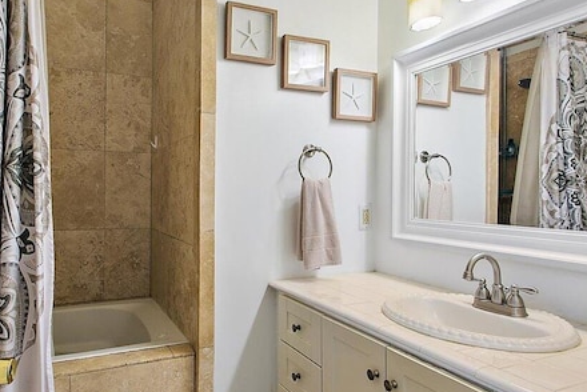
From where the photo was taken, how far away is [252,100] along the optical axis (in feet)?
5.85

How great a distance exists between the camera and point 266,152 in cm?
182

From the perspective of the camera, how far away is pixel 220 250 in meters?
1.70

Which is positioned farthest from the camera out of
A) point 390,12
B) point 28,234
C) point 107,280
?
point 107,280

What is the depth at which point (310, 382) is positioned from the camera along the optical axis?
156 centimetres

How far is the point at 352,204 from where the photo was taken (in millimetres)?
2066

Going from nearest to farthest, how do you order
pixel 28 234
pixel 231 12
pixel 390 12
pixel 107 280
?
pixel 28 234, pixel 231 12, pixel 390 12, pixel 107 280

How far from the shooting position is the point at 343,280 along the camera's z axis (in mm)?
1881

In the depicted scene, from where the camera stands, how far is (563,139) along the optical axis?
1410mm

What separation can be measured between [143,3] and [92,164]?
1072mm

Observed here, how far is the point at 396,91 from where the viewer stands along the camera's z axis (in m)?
2.01

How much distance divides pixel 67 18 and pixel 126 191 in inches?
42.3

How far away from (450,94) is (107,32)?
77.7 inches

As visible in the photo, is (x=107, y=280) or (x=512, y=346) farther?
(x=107, y=280)

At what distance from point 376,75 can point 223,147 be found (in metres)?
0.89

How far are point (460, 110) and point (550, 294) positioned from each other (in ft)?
2.52

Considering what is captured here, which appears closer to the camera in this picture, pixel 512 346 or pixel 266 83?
pixel 512 346

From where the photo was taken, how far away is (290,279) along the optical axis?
6.10 feet

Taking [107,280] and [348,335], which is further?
[107,280]

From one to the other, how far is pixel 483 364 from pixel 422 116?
1207 mm

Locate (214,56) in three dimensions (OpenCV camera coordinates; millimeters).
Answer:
(-329, -570, 1661)

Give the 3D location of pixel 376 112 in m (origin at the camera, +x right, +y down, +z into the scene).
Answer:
(0.40, -0.41, 2.10)

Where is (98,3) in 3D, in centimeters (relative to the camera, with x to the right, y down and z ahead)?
(-119, -117, 239)
